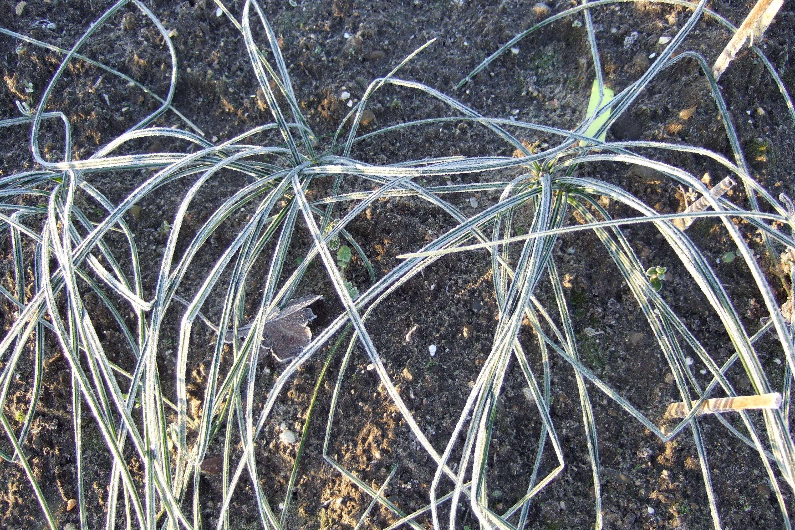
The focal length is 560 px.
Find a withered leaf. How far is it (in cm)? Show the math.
Pixel: (284, 330)
Opposite edges: (227, 342), (322, 297)
Size in pixels = √((322 - 227)² + (342 - 297)²) = 105 px
Actual size ≈ 6.9 cm
Depth = focal length × actual size / size in pixels = 560 × 6.9 / 105 = 36.8 cm
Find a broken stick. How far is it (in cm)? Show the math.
Pixel: (727, 404)
Opposite edges: (665, 411), (781, 399)
Size in pixels = √((781 - 665)² + (411 - 399)²) = 117 px
Actual size ≈ 5.7 cm
Depth = focal length × actual size / size in pixels = 560 × 5.7 / 117 = 27.3 cm
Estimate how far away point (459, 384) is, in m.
0.36
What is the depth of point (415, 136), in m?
0.41
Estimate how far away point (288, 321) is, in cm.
37.3
